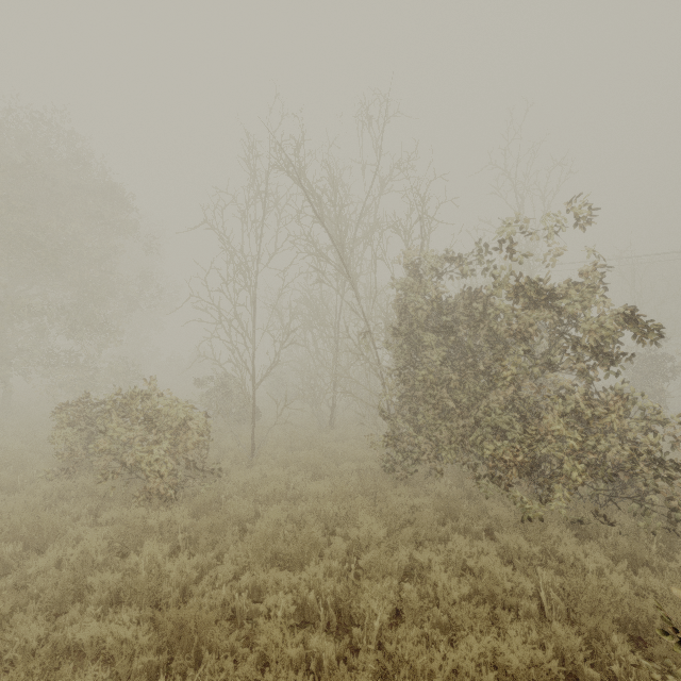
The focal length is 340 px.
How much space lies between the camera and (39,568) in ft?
16.4

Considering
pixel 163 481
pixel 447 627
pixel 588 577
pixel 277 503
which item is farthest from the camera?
pixel 277 503

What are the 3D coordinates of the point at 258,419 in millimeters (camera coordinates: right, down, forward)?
(-4015, 3860, 16578)

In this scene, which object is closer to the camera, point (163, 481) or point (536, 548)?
point (536, 548)

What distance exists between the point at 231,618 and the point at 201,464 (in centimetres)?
502

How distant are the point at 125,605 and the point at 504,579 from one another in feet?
17.0

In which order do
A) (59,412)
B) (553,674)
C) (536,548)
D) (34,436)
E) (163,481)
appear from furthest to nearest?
(34,436) > (59,412) > (163,481) > (536,548) > (553,674)

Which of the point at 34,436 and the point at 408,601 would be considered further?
the point at 34,436

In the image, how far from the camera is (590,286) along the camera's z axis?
5.98m

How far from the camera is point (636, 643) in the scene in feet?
14.8

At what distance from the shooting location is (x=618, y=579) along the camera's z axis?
195 inches

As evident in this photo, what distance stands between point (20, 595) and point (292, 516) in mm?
4325

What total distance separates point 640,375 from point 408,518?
720 inches

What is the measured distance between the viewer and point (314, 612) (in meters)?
4.66

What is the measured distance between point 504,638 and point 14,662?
18.8 feet

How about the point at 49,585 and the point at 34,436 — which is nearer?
the point at 49,585

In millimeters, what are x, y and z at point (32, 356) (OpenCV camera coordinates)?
(-14298, 766, 15805)

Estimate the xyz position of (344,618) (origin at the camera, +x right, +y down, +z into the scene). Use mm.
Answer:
(51, 3815, 4668)

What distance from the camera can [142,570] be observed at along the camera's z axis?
4.87 meters

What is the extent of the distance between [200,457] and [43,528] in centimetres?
353

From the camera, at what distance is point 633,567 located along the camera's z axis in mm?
6012

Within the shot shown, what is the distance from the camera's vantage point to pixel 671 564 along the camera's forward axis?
226 inches

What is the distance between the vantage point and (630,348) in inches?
731
